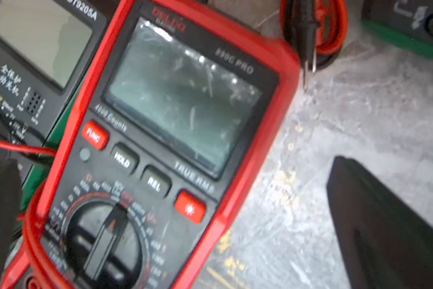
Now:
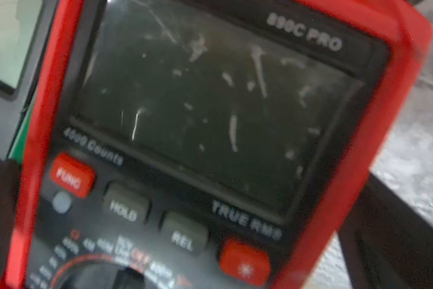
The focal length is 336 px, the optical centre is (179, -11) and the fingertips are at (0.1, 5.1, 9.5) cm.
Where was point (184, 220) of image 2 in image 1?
[157, 172]
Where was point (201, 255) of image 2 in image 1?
[164, 198]
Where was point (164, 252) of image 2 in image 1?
[142, 194]
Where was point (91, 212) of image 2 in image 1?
[102, 162]
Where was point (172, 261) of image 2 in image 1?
[146, 201]
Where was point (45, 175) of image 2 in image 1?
[78, 133]
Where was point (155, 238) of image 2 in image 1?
[137, 184]
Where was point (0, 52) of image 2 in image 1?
[58, 63]
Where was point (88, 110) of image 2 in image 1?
[112, 94]
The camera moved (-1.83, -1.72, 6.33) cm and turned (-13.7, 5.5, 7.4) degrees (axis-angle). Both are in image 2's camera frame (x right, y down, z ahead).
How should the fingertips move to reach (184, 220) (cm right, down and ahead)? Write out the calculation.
Same point in image 1: (157, 172)
Lens distortion: small
Without the rotation = (157, 172) rotated by (13.7, -5.5, -7.4) degrees = (145, 82)
Parallax in y = 82 - 220 = -138 px
Pixels from centre = 82 - (-11) = 93 px
Depth = (focal length × move down - pixels from centre × move ahead) / parallax = (336 × (-1.72) - 93 × 6.33) / (-138) = (-577.92 - 588.69) / (-138) = -1166.61 / (-138) = 8.5 cm
Right of the camera ≈ 0.2 cm
Down from the camera ≈ 5.4 cm
From the fingertips = (right, down, depth) - fingertips = (0.2, 5.4, 8.5) - (0.1, 5.1, 9.5) = (0.1, 0.3, -1.0) cm
If I closed now, would that point be between the fingertips? yes
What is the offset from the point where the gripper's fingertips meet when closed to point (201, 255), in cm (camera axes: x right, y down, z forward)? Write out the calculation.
Same point in image 1: (164, 198)
Lens distortion: small
Without the rotation = (164, 198) rotated by (13.7, -5.5, -7.4) degrees = (154, 102)
Parallax in y = 102 - 255 = -153 px
Pixels from centre = 102 - (-11) = 113 px
Depth = (focal length × move down - pixels from centre × move ahead) / parallax = (336 × (-1.72) - 113 × 6.33) / (-153) = (-577.92 - 715.29) / (-153) = -1293.21 / (-153) = 8.5 cm
Right of the camera ≈ 0.6 cm
Down from the camera ≈ 6.3 cm
From the fingertips = (right, down, depth) - fingertips = (0.6, 6.3, 8.5) - (0.1, 5.1, 9.5) = (0.5, 1.2, -1.0) cm
If I closed now, would that point be between the fingertips? yes
